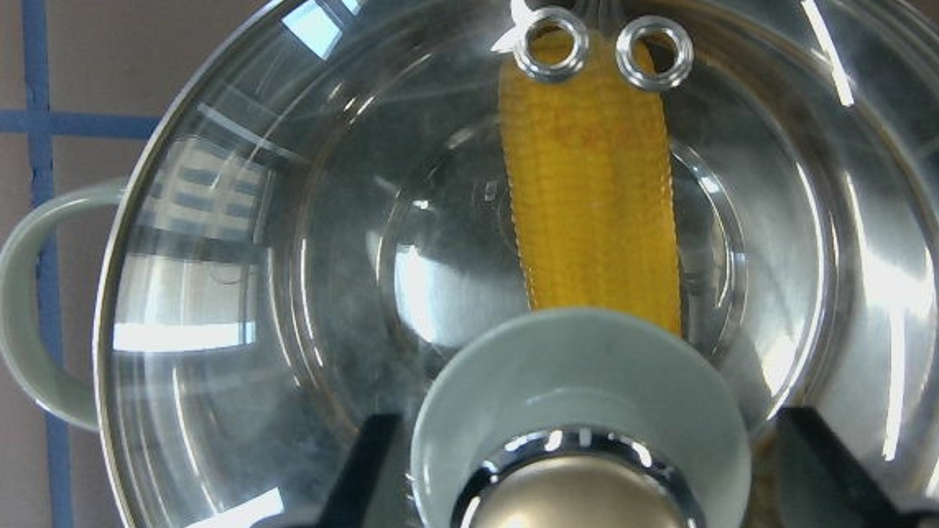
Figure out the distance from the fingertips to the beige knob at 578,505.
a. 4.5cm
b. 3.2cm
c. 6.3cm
b. 3.2cm
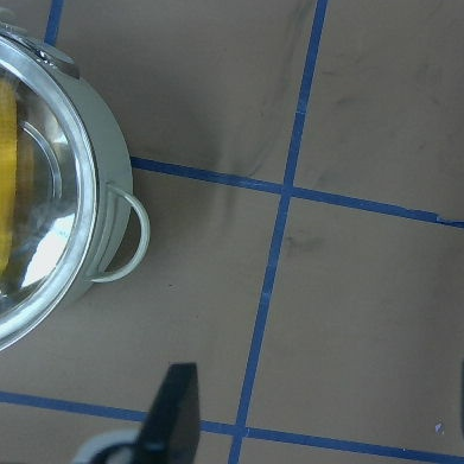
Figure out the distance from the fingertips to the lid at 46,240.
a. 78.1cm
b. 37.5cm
b. 37.5cm
